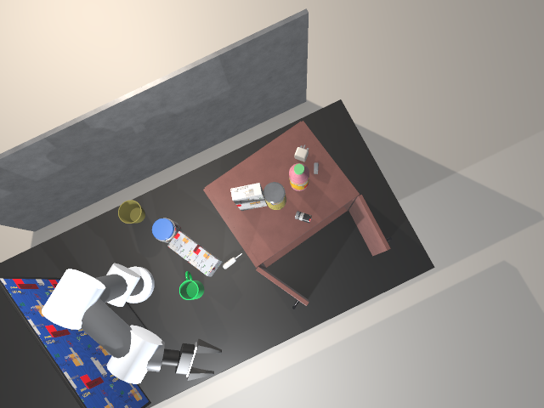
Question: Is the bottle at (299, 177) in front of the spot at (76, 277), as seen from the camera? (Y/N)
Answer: N

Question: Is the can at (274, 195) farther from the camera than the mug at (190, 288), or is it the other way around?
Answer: mug

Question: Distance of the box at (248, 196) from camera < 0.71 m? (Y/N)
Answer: N

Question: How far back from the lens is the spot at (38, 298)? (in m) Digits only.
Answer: 1.27

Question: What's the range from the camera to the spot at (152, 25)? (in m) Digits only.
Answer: 2.57

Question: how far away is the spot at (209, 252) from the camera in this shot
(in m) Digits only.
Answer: 1.57

